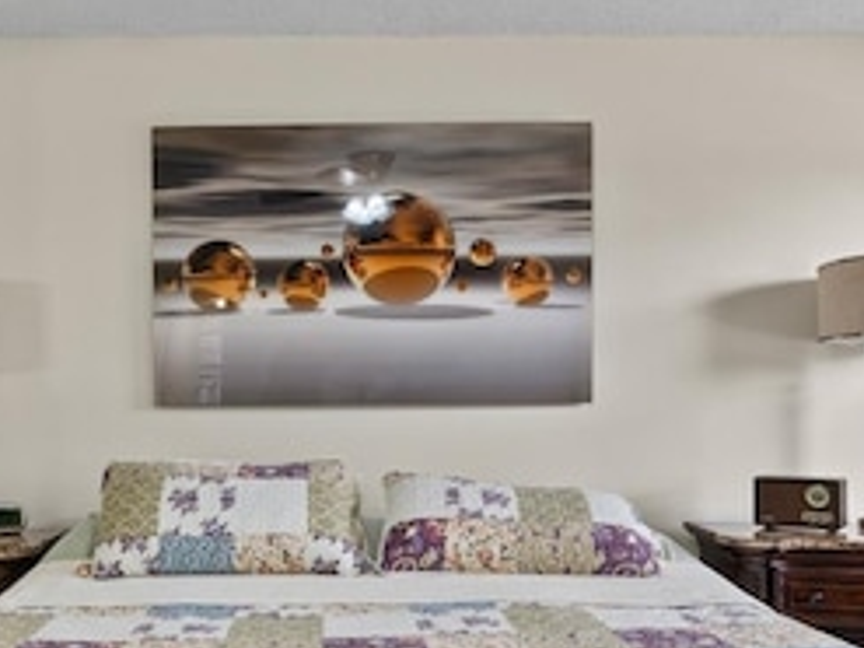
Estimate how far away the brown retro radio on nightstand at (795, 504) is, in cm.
304.9
